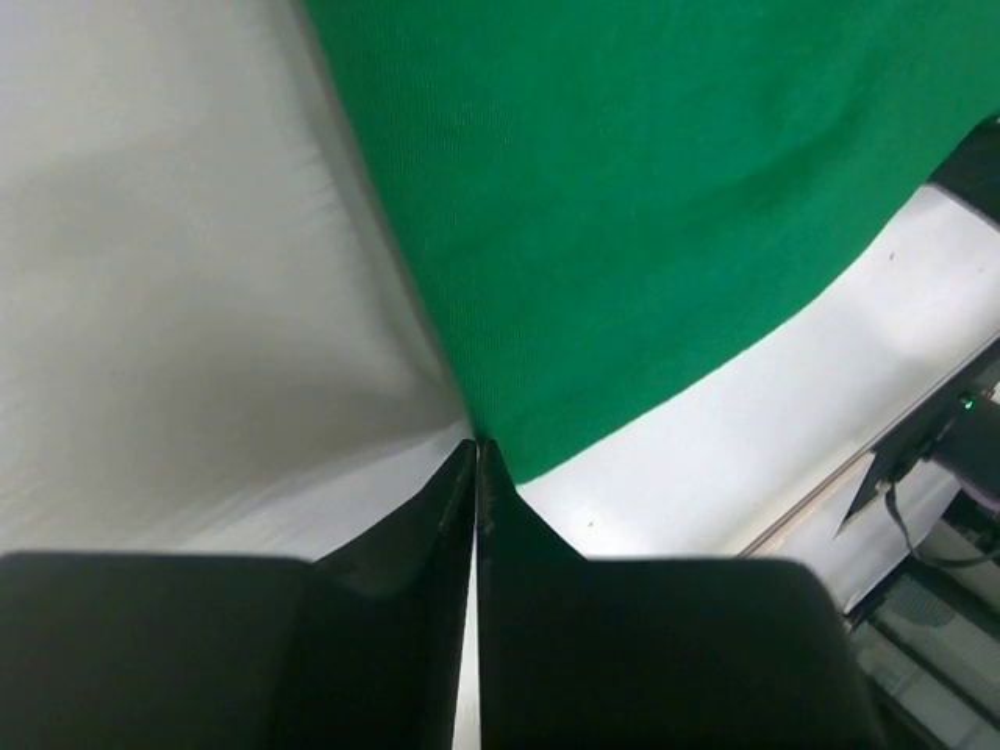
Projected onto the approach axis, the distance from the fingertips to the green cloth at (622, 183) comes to 4.0 centimeters.
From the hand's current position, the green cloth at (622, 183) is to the right.
